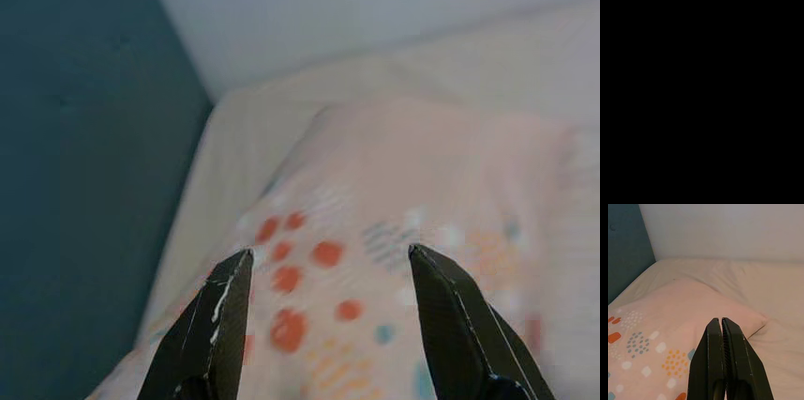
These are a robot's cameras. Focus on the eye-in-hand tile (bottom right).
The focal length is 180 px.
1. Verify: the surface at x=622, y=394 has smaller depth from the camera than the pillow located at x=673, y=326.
yes
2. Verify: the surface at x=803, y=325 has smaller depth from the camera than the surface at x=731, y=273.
yes
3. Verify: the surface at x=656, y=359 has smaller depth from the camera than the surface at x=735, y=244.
yes
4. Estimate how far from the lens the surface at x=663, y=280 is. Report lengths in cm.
85.2
